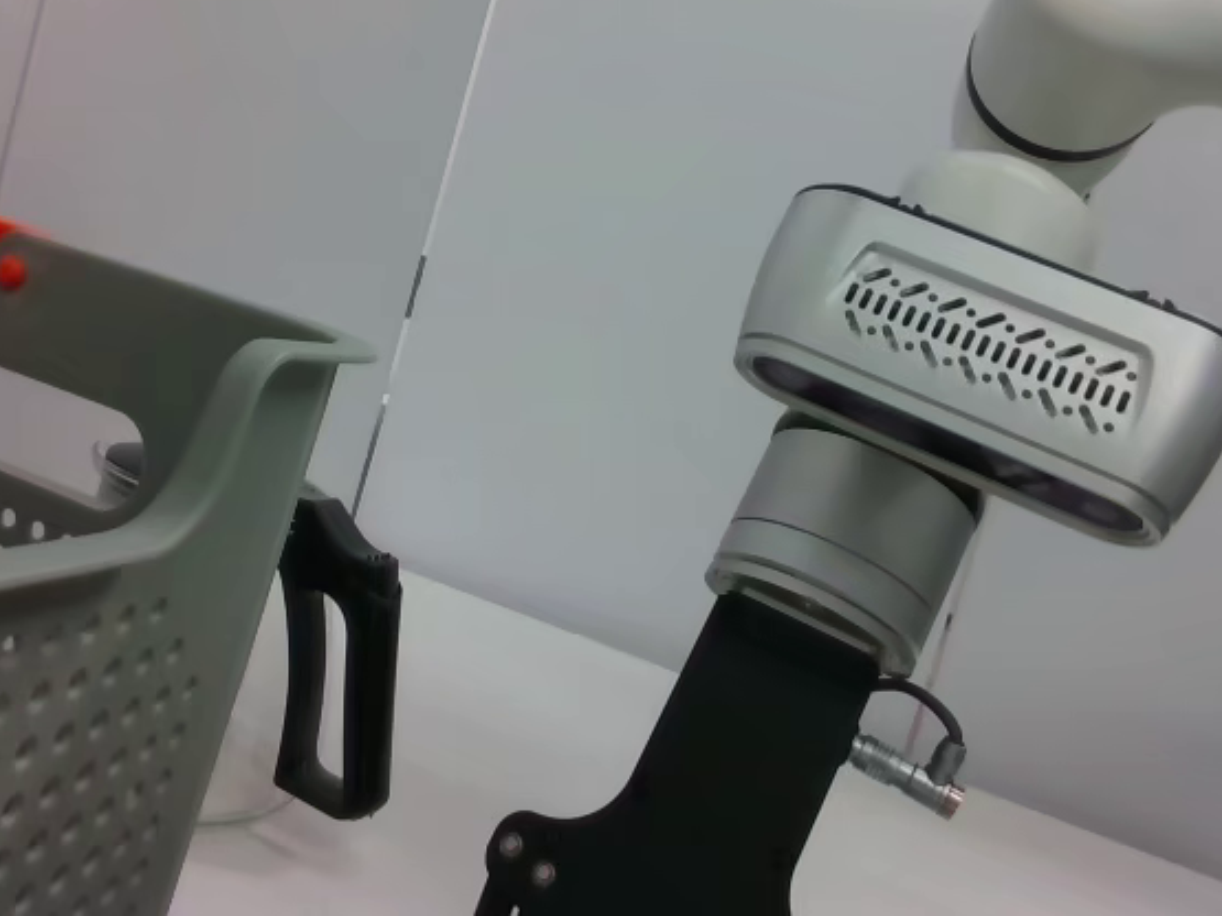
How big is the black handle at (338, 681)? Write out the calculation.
True size ≈ 10.8 cm
Endpoints: (335, 818), (342, 505)
Size in the image = sqrt((342 - 335)^2 + (818 - 505)^2) = 313 px
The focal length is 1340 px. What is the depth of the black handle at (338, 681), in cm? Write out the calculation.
Distance from the camera = focal length * true size / size in the image = 1340 * 10.8 / 313 = 46.2 cm
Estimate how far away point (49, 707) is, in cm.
23.2
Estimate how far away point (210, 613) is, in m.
0.277
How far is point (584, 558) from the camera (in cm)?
86.5
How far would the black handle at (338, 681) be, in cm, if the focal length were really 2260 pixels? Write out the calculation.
Distance from the camera = focal length * true size / size in the image = 2260 * 10.8 / 313 = 78.0 cm
